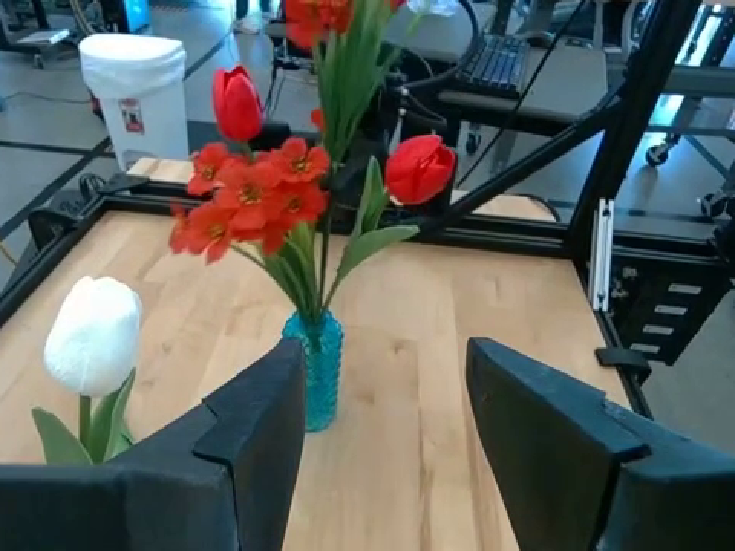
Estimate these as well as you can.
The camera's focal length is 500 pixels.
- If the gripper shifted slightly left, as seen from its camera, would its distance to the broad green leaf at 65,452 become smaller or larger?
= smaller
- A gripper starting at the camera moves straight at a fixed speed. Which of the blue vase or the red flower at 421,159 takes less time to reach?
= the red flower
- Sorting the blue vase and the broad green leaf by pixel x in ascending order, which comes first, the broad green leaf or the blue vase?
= the broad green leaf
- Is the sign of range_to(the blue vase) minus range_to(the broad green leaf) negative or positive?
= positive
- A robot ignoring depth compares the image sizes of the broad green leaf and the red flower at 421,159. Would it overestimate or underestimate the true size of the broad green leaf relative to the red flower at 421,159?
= overestimate
